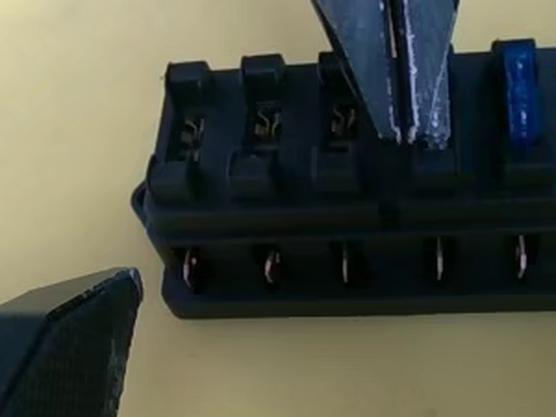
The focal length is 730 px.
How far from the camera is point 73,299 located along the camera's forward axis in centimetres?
8.1

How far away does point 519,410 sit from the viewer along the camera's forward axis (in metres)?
0.127

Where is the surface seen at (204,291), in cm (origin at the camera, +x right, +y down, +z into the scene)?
(-1.4, 1.6, 14.2)

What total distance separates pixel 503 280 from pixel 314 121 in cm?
4.5

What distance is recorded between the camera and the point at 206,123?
14.1cm

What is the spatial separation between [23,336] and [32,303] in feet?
0.034

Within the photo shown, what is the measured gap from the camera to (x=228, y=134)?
0.137m

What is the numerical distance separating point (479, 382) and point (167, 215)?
64 mm

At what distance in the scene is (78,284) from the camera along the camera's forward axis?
9.0 cm

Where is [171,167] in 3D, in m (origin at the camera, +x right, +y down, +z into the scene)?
(-0.019, -0.007, 0.130)

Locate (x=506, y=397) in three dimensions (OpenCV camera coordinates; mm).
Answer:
(42, 34, 129)

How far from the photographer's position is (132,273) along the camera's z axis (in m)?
0.102

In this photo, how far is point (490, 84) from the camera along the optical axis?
0.129 m

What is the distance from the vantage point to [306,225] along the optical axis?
12.8 cm

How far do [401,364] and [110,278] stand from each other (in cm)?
6.5

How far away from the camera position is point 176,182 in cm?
12.8

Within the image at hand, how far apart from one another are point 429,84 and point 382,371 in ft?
0.185

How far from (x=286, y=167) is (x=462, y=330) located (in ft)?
0.151
